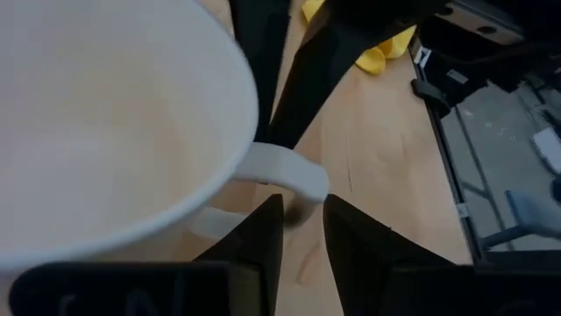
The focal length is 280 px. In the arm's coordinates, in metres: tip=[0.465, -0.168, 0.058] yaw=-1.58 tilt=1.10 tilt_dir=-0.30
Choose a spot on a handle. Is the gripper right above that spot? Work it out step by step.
Handle: at (308, 190)
Spot straight below the gripper: (248, 258)
Gap right in the image ≈ -0.015 m, ignoring height (the point only appears right of the landing spot because of the viewpoint)
Gap up in the image ≈ -0.007 m, ignoring height (the point only appears above the landing spot because of the viewpoint)
Image right, in the arm's axes = (cos(yaw), sin(yaw)) = (cos(-1.58), sin(-1.58)) = (-0.009, -1.000)
Image up, in the arm's axes = (-sin(yaw), cos(yaw)) = (1.000, -0.009)
Move = gap right * image right + gap up * image up = -0.015 * (-0.009, -1.000) + (-0.007) * (1.000, -0.009) = (-0.007, 0.015) m
Target = tip + move = (0.465, -0.168) + (-0.007, 0.015) = (0.458, -0.153) m
Distance to move = sqrt((-0.007)^2 + 0.015^2) = 0.017 m
Lined up (within 0.02 m)? 0.017 < 0.02, so yes
